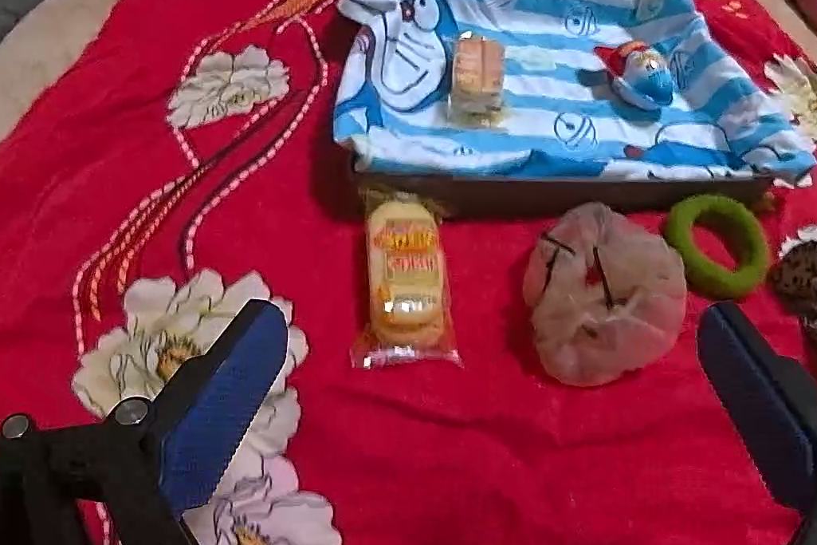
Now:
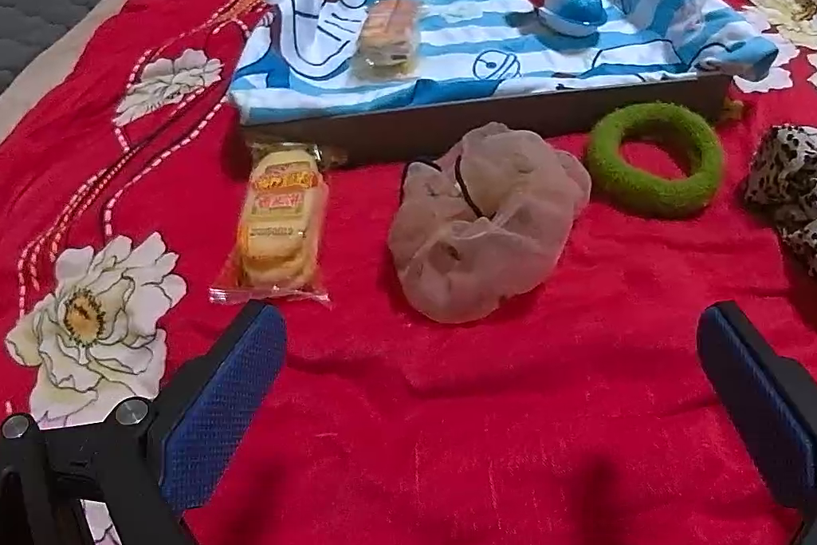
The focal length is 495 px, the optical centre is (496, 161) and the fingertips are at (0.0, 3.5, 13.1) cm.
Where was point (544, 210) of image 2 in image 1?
[665, 305]
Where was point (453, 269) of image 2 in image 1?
[587, 344]
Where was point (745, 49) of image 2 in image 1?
[794, 161]
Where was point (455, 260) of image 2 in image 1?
[592, 339]
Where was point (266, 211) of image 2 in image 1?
[403, 275]
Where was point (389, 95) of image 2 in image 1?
[505, 161]
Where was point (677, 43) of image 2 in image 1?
[729, 134]
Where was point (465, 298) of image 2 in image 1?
[595, 369]
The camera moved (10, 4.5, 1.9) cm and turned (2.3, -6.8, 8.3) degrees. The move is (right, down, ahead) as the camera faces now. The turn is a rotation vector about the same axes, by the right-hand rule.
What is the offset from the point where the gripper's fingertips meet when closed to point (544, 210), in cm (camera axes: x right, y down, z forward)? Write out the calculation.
In image 1: (665, 305)
Lens distortion: too large to triangulate
Depth ≈ 19.0 cm
Right of the camera = (x - centre x) * depth / focal length = (544 - 496) * 19.0 / 495 = 1.8 cm
Down from the camera = (y - centre y) * depth / focal length = (210 - 161) * 19.0 / 495 = 1.9 cm
Offset = (right, down, depth) - fingertips = (1.8, 1.9, 19.0) - (0.0, 3.5, 13.1) = (1.8, -1.6, 5.9) cm
If I closed now, would that point be between the fingertips? no
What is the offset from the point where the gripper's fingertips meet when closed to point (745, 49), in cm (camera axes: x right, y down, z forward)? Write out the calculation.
In image 1: (794, 161)
Lens distortion: too large to triangulate
Depth ≈ 26.1 cm
Right of the camera ≈ 14.8 cm
Down from the camera ≈ -6.7 cm
Offset = (right, down, depth) - fingertips = (14.8, -6.7, 26.1) - (0.0, 3.5, 13.1) = (14.8, -10.2, 13.0) cm
If I closed now, would that point be between the fingertips? no
